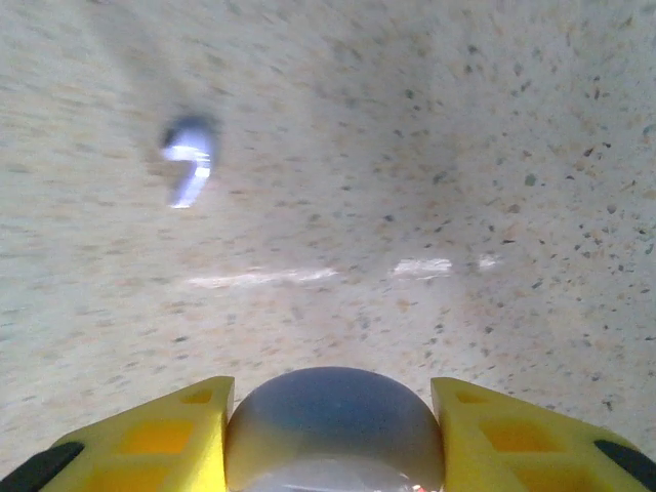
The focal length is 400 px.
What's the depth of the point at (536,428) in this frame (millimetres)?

70 millimetres

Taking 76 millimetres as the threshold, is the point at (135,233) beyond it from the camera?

yes

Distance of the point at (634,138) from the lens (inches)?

4.7 inches

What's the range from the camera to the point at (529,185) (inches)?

5.1 inches

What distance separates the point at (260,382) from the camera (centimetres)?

17.5 centimetres

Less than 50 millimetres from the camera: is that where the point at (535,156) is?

no

